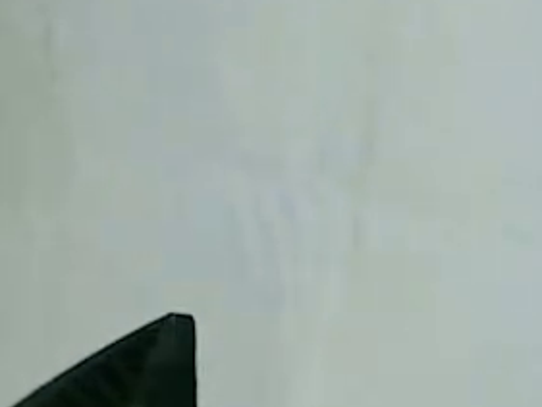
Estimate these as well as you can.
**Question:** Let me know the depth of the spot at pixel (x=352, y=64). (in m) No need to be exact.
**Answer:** 0.31 m

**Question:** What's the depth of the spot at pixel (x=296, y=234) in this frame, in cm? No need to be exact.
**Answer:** 29 cm

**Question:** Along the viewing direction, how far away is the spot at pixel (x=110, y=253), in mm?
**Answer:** 280 mm

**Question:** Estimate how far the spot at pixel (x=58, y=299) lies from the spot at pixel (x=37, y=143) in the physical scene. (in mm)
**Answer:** 51 mm

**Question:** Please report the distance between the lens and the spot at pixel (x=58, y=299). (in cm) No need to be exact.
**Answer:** 27 cm

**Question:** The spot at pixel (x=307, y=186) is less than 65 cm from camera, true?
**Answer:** yes

